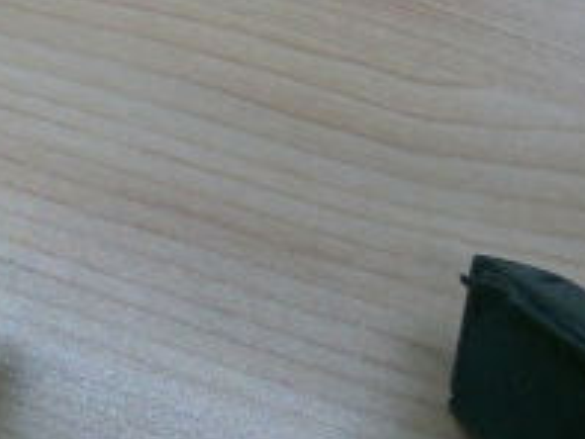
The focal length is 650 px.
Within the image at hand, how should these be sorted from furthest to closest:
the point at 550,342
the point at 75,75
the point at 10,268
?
the point at 75,75 → the point at 10,268 → the point at 550,342

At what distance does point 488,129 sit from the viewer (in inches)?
5.61

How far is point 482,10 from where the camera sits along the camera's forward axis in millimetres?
161

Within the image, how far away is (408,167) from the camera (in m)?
0.134

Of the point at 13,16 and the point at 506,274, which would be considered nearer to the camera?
the point at 506,274

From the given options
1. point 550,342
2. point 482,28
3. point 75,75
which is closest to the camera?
point 550,342

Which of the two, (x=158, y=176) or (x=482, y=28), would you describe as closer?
(x=158, y=176)

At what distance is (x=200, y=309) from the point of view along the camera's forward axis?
0.110 m

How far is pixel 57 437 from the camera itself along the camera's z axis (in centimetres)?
9.4

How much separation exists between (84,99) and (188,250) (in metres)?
0.041

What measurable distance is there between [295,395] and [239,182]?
4.2 cm

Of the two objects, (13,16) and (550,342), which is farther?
(13,16)

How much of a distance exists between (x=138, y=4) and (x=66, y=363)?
0.086m

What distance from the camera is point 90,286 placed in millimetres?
108

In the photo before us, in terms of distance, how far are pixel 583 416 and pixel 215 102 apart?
0.291 ft

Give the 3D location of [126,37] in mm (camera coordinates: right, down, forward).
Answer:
(-37, -40, 140)

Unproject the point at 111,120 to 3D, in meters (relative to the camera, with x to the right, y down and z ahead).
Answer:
(-0.037, -0.020, 0.128)

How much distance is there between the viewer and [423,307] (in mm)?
118

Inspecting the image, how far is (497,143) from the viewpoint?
0.141m

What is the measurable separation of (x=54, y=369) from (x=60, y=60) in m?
0.069

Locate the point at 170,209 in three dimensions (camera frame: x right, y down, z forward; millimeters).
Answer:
(-23, -2, 119)

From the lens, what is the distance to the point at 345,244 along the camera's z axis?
0.122m
